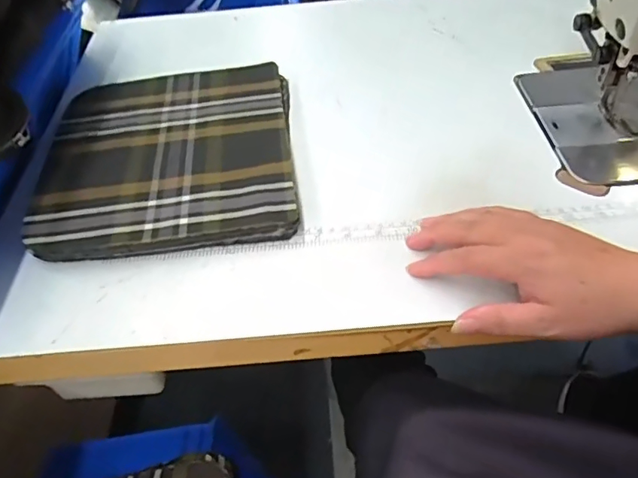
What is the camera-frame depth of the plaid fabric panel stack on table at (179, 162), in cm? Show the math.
Edges: (24, 218), (297, 188)
Physical size across the line of sight ≈ 26.6 cm
Size in pixels = √((297 − 24)² + (218 − 188)²) = 275 px
Focal length ≈ 510 px
Distance from the camera = focal length × physical size / size in pixels = 510 × 26.6 / 275 = 49.3 cm
